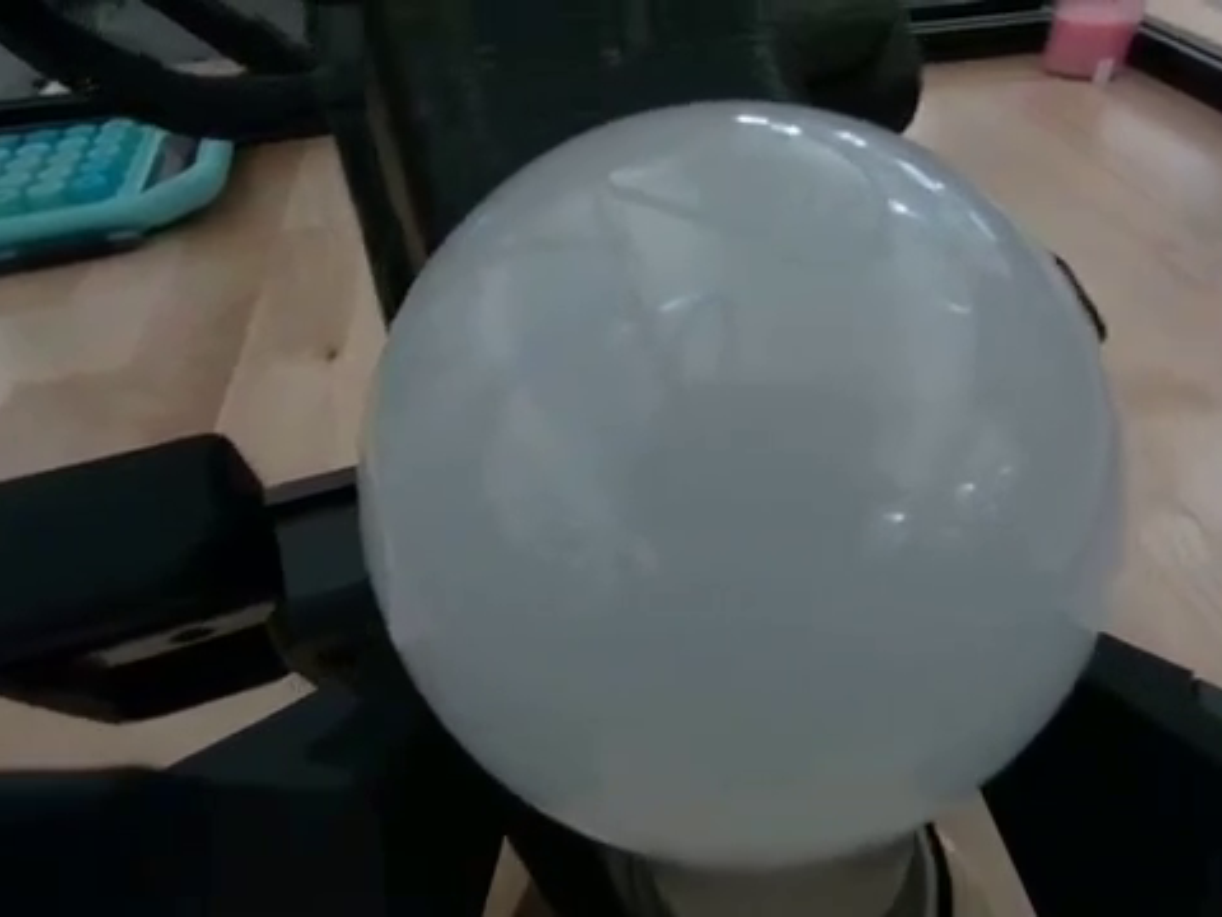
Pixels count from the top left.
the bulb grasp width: 2.5in
